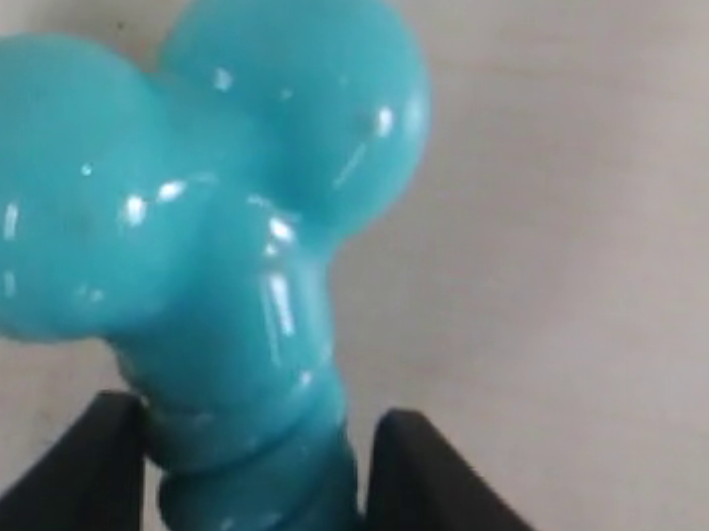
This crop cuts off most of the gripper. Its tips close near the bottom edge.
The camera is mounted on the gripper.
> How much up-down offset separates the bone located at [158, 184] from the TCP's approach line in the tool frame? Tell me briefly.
About 1.7 in up.
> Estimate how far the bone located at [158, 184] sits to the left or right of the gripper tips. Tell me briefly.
About 0.4 in left.
